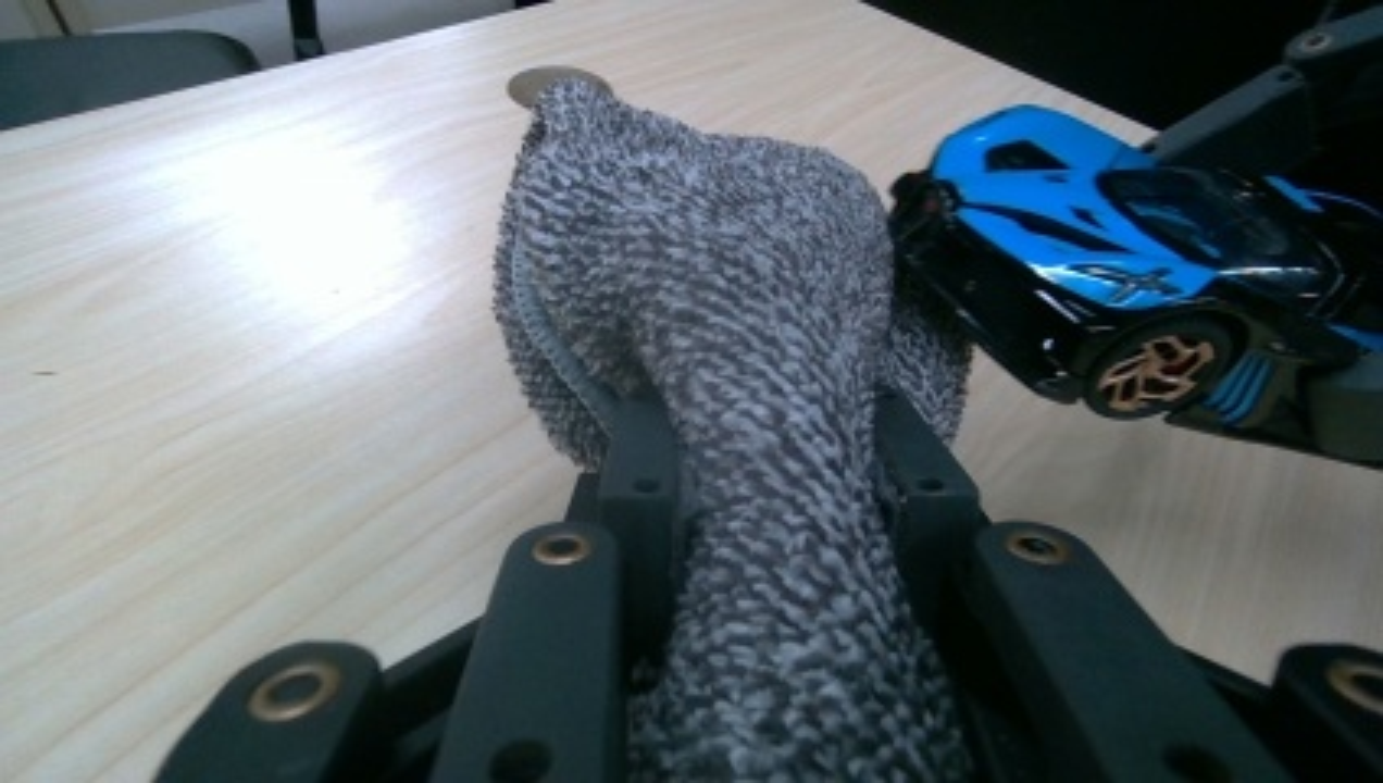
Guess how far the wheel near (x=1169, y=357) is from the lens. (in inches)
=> approx. 4 in
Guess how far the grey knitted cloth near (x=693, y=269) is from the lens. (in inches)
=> approx. 3 in
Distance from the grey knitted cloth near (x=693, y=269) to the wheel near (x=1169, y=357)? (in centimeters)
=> approx. 8 cm
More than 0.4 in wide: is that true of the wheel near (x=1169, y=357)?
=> yes
